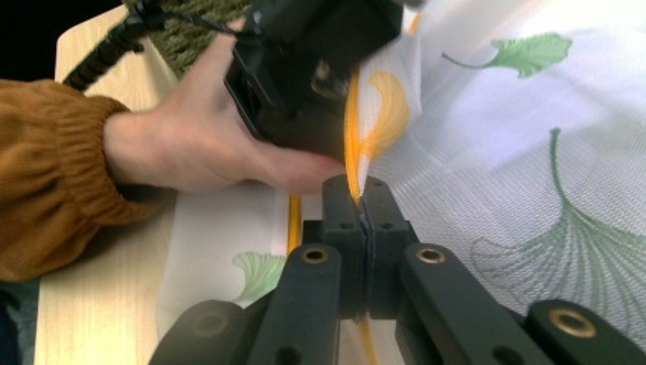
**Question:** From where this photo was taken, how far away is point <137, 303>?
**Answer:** I'd estimate 7.5 inches.

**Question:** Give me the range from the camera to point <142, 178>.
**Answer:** About 7.3 inches.

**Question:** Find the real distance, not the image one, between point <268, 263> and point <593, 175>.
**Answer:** Close to 7.0 inches.

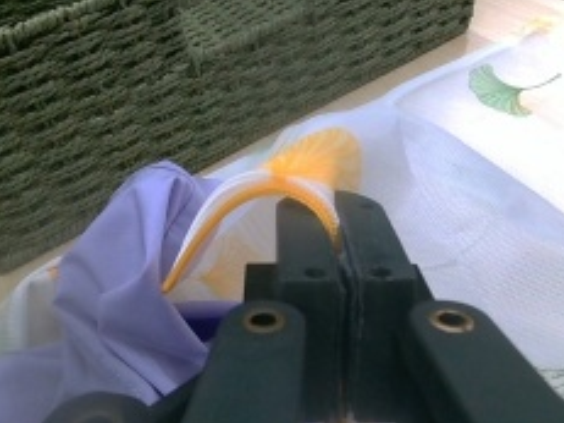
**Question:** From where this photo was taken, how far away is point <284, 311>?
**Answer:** I'd estimate 2.8 inches.

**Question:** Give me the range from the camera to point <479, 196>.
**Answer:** About 10.4 inches.

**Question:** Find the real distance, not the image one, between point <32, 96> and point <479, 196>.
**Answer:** Close to 8.8 inches.

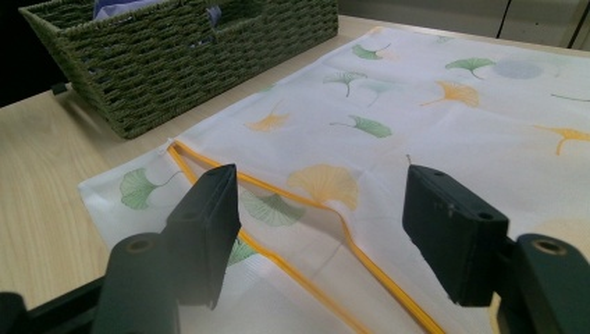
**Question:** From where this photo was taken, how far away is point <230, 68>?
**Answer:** I'd estimate 15.6 inches.

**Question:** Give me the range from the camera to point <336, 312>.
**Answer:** About 6.6 inches.

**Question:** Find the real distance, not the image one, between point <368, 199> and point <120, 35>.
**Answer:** Close to 11.2 inches.

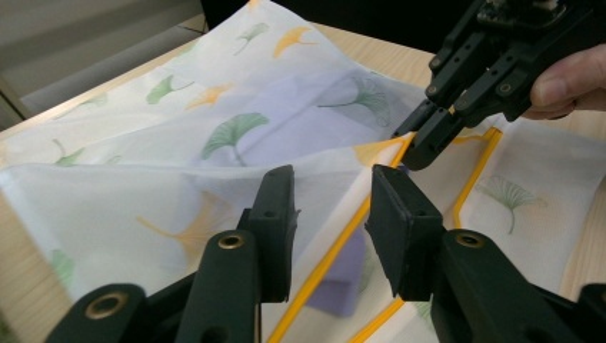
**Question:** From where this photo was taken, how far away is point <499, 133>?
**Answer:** I'd estimate 12.2 inches.

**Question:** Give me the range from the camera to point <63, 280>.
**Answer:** About 8.9 inches.

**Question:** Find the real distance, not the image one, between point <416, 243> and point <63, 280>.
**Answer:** Close to 10.2 inches.

